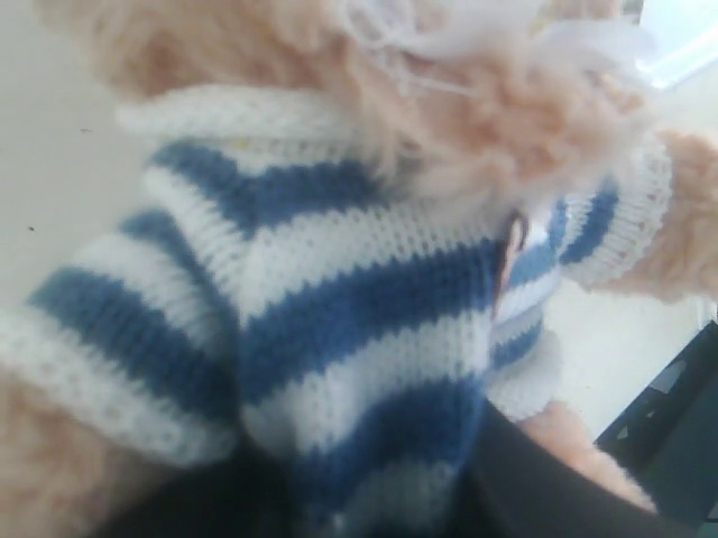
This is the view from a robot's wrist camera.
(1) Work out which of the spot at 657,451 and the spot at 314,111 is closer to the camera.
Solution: The spot at 314,111.
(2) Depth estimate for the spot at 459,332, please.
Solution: 7.7 cm.
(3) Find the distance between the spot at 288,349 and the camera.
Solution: 7.4 cm.
